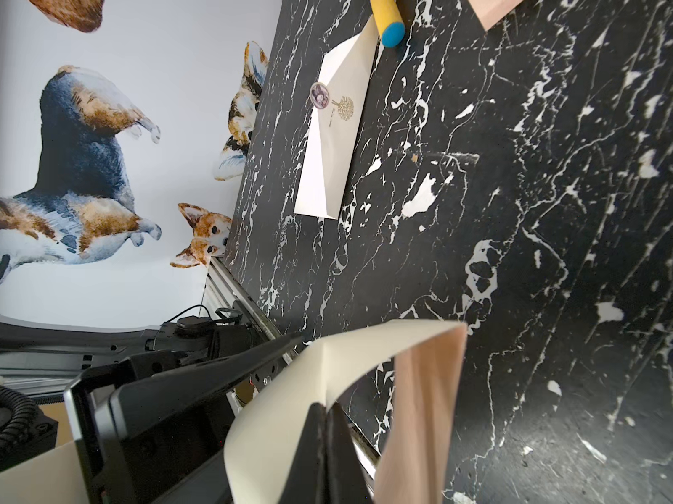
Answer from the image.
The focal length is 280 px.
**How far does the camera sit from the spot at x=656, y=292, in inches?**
6

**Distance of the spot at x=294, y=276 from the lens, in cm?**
42

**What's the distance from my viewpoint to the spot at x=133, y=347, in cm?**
33

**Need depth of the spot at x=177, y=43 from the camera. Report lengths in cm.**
54

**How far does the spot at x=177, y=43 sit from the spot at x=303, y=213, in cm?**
43

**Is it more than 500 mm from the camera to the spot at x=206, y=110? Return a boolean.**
true

